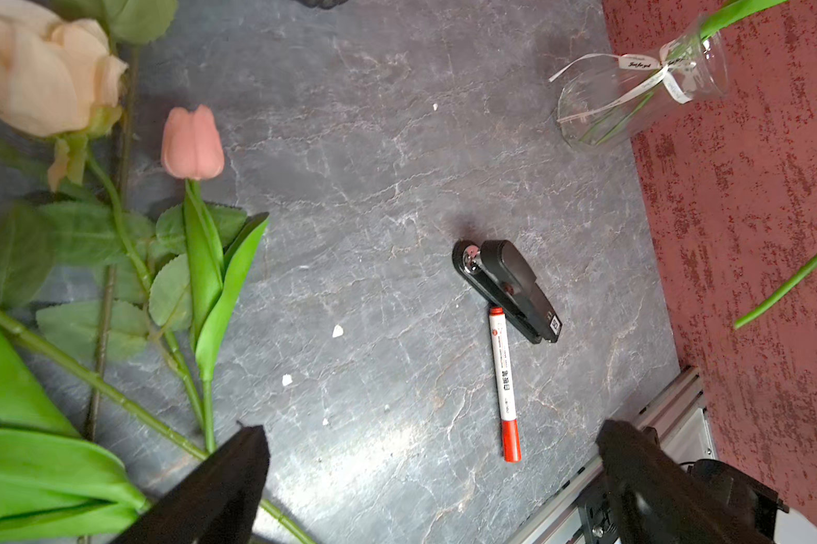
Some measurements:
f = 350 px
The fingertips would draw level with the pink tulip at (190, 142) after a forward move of 6.2 inches.
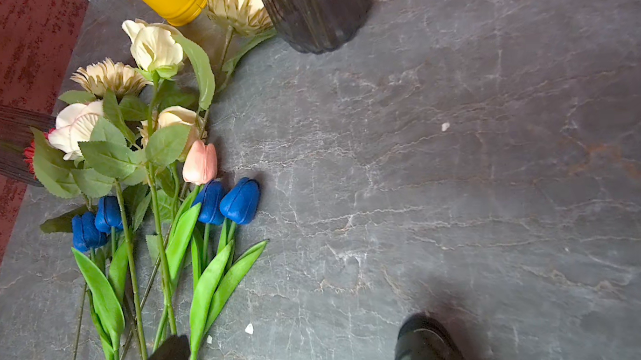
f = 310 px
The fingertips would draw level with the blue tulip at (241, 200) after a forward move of 7.8 inches.
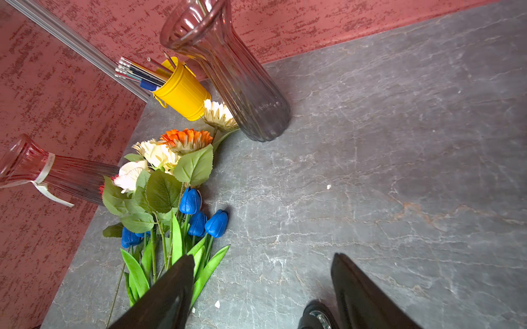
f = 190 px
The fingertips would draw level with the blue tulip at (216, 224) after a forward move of 6.7 inches.
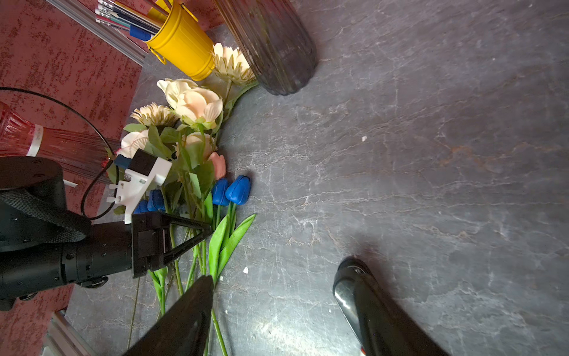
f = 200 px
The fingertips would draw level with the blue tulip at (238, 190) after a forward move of 7.7 inches.
